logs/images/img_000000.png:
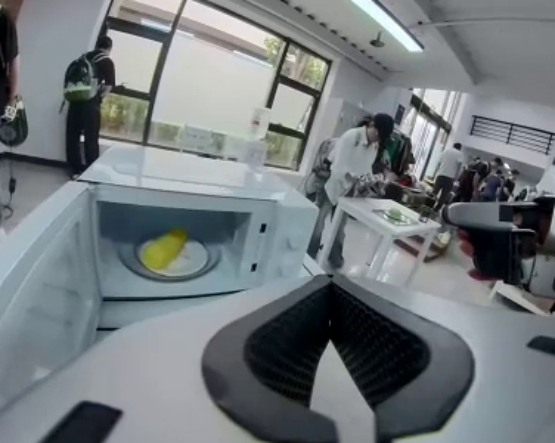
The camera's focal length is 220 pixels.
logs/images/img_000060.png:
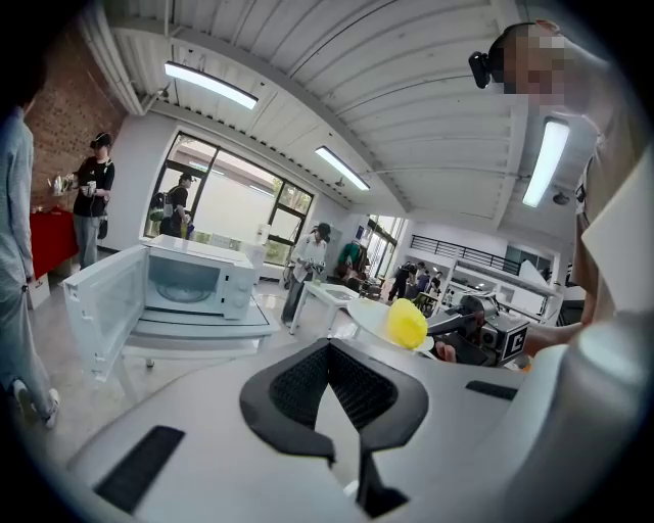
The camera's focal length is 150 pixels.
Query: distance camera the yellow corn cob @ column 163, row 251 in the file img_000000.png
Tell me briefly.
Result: 0.50 m, roughly.
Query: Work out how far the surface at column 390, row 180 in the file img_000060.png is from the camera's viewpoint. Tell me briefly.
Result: Its depth is about 2.65 m.
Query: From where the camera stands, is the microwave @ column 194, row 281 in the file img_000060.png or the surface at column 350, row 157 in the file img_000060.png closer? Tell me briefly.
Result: That's the microwave @ column 194, row 281 in the file img_000060.png.
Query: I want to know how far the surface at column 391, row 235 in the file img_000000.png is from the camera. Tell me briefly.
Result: I'd say 1.38 m.
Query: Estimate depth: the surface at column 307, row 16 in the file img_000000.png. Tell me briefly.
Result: 2.50 m, roughly.
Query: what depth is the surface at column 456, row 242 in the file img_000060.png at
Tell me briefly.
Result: That's 5.67 m.
